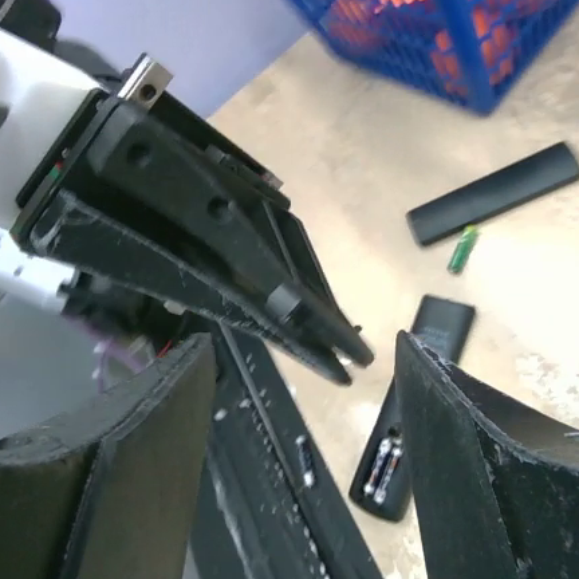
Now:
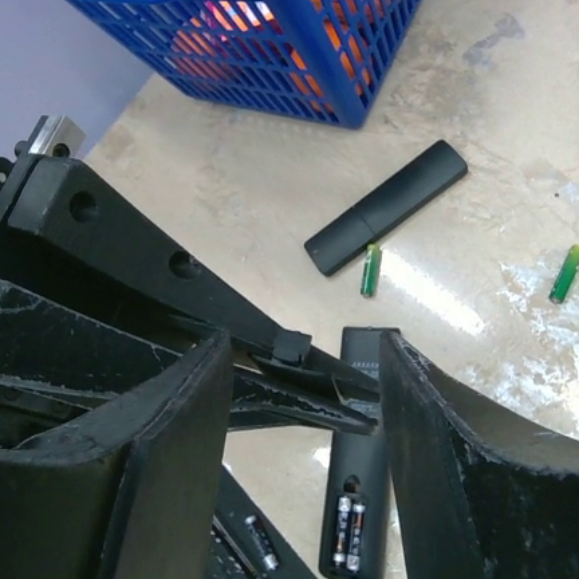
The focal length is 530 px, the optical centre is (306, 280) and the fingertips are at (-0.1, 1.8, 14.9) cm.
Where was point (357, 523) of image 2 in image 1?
[391, 464]
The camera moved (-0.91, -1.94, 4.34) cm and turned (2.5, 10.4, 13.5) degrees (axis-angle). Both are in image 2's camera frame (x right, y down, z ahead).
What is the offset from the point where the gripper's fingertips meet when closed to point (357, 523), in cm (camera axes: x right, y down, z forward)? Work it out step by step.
Same point in image 1: (391, 464)
Lens distortion: small
Corrected for the turn = (391, 464) rotated by (-2.5, -10.4, -13.5) degrees = (338, 472)
Parallax in y = 472 - 523 = -51 px
Pixels from centre = 472 - 280 = 192 px
Depth = (focal length · move down - pixels from centre · move ahead) / parallax = (530 · (-1.94) - 192 · 4.34) / (-51) = (-1028.2 - 833.28) / (-51) = -1861.48 / (-51) = 36.5 cm
Right of the camera ≈ 3.5 cm
Down from the camera ≈ 16.9 cm
From the fingertips = (right, down, depth) - fingertips = (3.5, 16.9, 36.5) - (-0.1, 1.8, 14.9) = (3.6, 15.1, 21.6) cm
Would closing now pinch that exact spot? no
